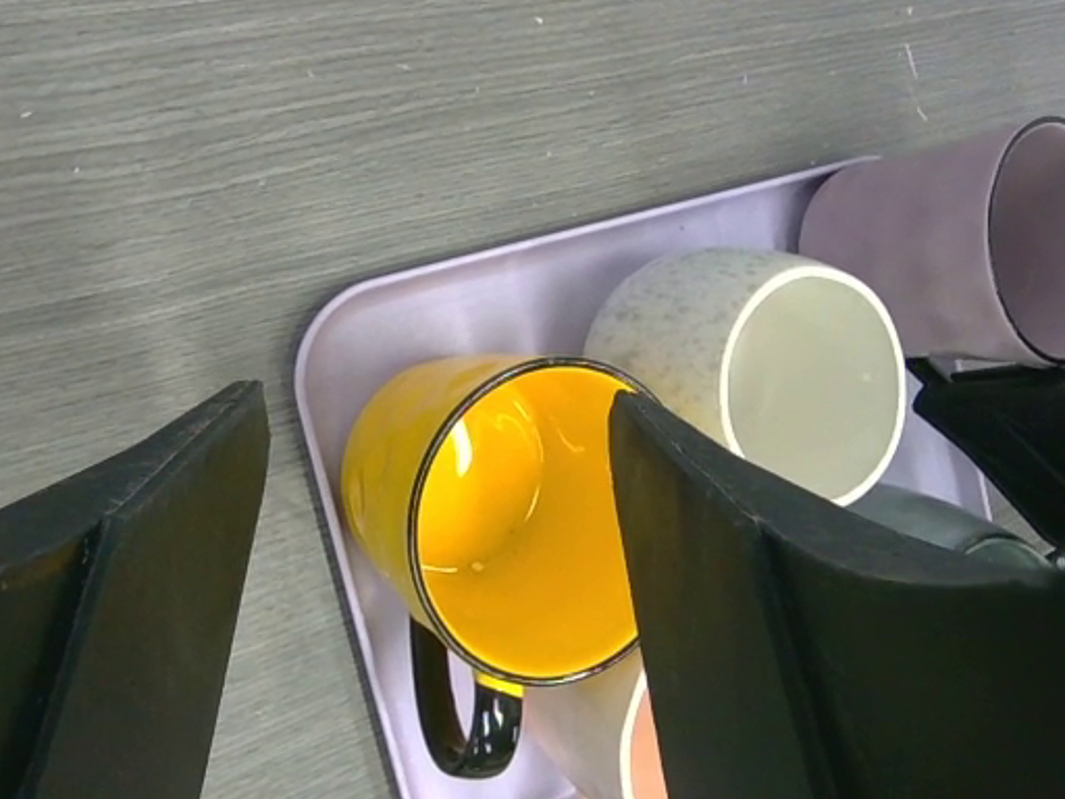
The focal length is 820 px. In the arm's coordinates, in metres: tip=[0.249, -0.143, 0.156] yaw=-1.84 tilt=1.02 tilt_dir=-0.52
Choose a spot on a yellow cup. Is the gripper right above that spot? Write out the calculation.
Yellow cup: pixel (477, 483)
Spot straight below the gripper: (292, 390)
Gap right in the image ≈ 0.064 m
Gap up in the image ≈ -0.032 m
Image right, in the arm's axes = (cos(yaw), sin(yaw)) = (cos(-1.84), sin(-1.84)) = (-0.266, -0.964)
Image up, in the arm's axes = (-sin(yaw), cos(yaw)) = (0.964, -0.266)
Move = gap right × image right + gap up × image up = 0.064 × (-0.266, -0.964) + (-0.032) × (0.964, -0.266) = (-0.048, -0.053) m
New position = tip + move = (0.249, -0.143) + (-0.048, -0.053) = (0.201, -0.196) m
Length of the move = √((-0.048)² + (-0.053)²) = 0.072 m
Lined up (within 0.02 m)? 0.072 ≥ 0.02, so no
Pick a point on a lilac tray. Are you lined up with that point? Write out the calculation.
Lilac tray: pixel (527, 296)
Spot straight below the gripper: (292, 390)
Gap right in the image ≈ 0.089 m
Gap up in the image ≈ 0.035 m
Image right, in the arm's axes = (cos(yaw), sin(yaw)) = (cos(-1.84), sin(-1.84)) = (-0.266, -0.964)
Image up, in the arm's axes = (-sin(yaw), cos(yaw)) = (0.964, -0.266)
Move = gap right × image right + gap up × image up = 0.089 × (-0.266, -0.964) + 0.035 × (0.964, -0.266) = (0.010, -0.095) m
New position = tip + move = (0.249, -0.143) + (0.010, -0.095) = (0.259, -0.238) m
Length of the move = √(0.010² + (-0.095)²) = 0.096 m
Lined up (within 0.02 m)? 0.096 ≥ 0.02, so no
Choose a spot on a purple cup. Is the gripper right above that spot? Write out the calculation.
Purple cup: pixel (980, 238)
Spot straight below the gripper: (292, 390)
Gap right in the image ≈ 0.216 m
Gap up in the image ≈ 0.053 m
Image right, in the arm's axes = (cos(yaw), sin(yaw)) = (cos(-1.84), sin(-1.84)) = (-0.266, -0.964)
Image up, in the arm's axes = (-sin(yaw), cos(yaw)) = (0.964, -0.266)
Move = gap right × image right + gap up × image up = 0.216 × (-0.266, -0.964) + 0.053 × (0.964, -0.266) = (-0.006, -0.222) m
New position = tip + move = (0.249, -0.143) + (-0.006, -0.222) = (0.243, -0.365) m
Length of the move = √((-0.006)² + (-0.222)²) = 0.222 m
Lined up (within 0.02 m)? 0.222 ≥ 0.02, so no
